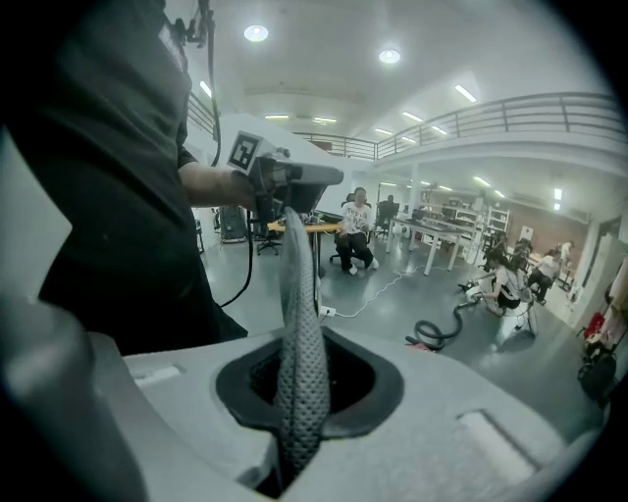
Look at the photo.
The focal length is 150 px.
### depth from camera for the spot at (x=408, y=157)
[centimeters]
348.8

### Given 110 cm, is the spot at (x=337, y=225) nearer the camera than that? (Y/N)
N

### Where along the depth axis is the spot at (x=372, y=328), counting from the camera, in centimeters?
108.6

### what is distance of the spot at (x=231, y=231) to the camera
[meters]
3.091

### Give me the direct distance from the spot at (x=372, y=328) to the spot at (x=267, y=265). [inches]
65.8

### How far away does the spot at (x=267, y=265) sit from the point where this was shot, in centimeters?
217.3

